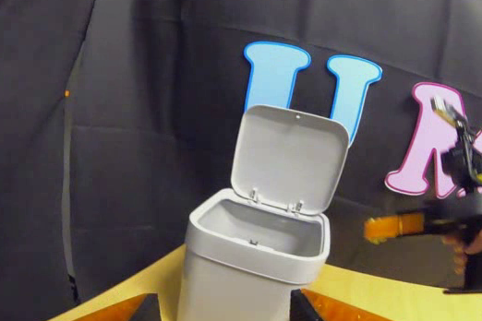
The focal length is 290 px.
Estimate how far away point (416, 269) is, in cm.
67.0
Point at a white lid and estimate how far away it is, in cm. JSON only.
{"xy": [293, 142], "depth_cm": 50.4}
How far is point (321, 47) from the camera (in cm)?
63.9
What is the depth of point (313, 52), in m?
0.65
